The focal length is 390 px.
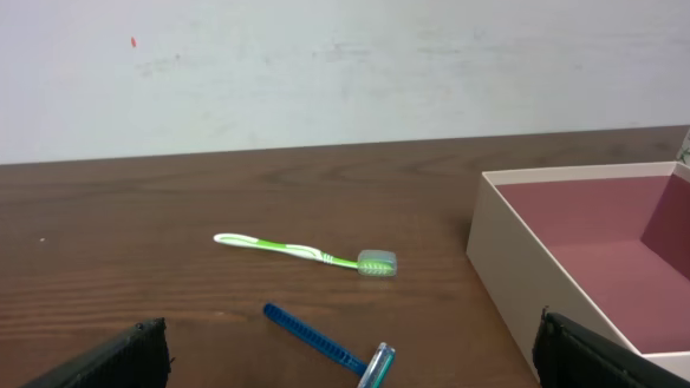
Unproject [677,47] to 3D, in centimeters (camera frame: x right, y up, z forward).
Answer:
(53.2, 23.4, 61.3)

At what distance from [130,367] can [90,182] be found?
1.763ft

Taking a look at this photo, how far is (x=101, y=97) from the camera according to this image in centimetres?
54.0

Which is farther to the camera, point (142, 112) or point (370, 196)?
point (142, 112)

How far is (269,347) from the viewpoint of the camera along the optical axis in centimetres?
29.0

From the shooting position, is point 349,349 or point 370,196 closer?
point 349,349

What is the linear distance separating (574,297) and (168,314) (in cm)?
30.2

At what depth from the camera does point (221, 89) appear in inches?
21.86

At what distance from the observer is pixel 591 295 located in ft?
1.086

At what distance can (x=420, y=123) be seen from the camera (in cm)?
62.2

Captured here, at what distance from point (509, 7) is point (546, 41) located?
0.085 m

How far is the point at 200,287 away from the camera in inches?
13.61

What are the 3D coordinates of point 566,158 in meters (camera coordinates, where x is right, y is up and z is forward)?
(0.332, 0.053, 0.573)

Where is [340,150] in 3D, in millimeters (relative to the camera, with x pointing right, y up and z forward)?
(-7, 68, 604)

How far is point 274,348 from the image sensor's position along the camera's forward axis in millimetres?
289

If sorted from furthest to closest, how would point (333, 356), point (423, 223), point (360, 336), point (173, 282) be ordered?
point (423, 223), point (173, 282), point (360, 336), point (333, 356)

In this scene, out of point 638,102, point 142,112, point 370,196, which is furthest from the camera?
point 638,102

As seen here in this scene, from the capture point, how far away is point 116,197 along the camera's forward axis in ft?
1.581

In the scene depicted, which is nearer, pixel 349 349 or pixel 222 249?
pixel 349 349

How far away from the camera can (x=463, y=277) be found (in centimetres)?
35.5

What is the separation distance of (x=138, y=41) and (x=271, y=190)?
0.268m

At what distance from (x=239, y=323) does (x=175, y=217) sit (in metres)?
0.191

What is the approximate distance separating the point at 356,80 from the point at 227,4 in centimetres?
20.1
